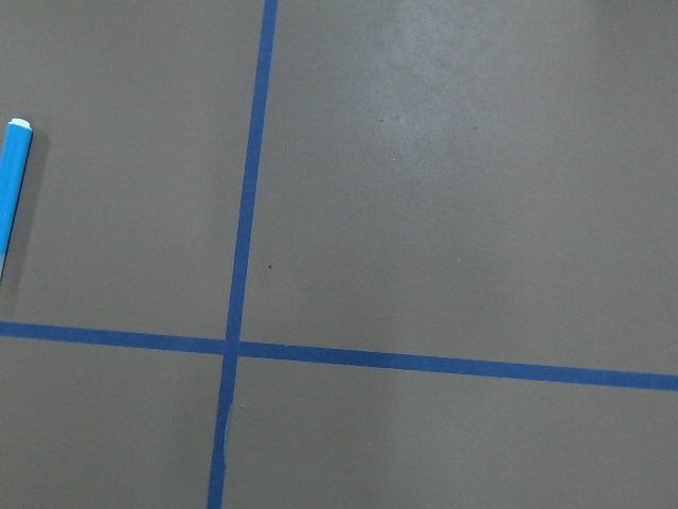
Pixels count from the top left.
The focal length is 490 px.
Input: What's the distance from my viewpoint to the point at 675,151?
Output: I'd say 337 millimeters.
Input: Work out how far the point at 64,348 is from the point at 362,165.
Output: Estimated: 244 millimeters.
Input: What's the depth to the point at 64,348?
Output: The depth is 339 millimeters.
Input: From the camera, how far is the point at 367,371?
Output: The camera is 328 millimeters from the point at 367,371.
